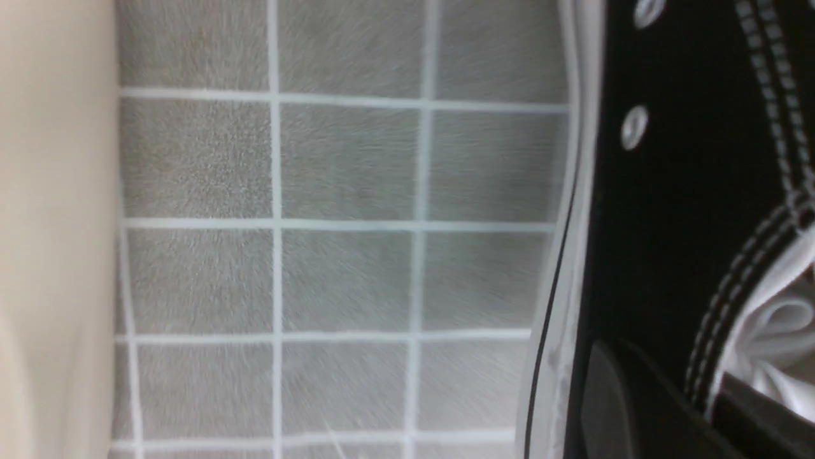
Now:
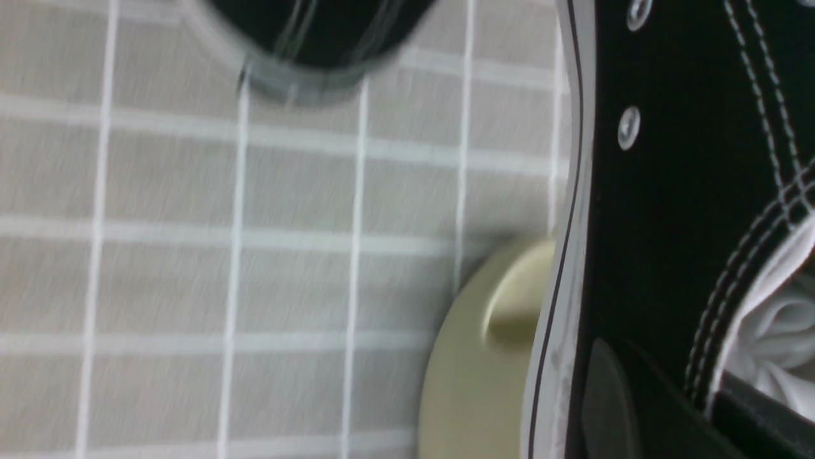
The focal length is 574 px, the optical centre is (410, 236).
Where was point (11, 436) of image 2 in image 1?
out of view
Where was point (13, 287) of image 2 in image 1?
out of view
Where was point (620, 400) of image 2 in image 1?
on the gripper
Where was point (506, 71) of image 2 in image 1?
out of view
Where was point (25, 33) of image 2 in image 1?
out of view
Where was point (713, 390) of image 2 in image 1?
on the gripper
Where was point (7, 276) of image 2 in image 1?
out of view
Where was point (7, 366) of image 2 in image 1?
out of view
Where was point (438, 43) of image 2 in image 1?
out of view
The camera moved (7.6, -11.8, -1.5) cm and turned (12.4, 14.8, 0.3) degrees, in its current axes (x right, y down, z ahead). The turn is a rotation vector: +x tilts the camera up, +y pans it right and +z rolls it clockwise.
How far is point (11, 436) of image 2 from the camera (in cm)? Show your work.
Same point in image 1: out of view, so can't triangulate
Depth by eye ≈ 19.8 cm
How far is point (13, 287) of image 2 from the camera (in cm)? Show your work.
Same point in image 1: out of view, so can't triangulate
Depth by eye ≈ 19.9 cm
